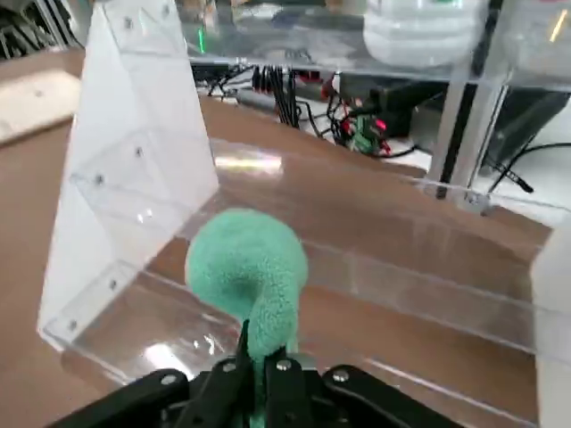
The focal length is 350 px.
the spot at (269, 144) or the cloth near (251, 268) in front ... The cloth near (251, 268).
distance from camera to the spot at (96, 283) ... 0.30 m.
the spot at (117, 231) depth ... 0.30 m.
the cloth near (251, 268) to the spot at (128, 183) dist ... 0.21 m.
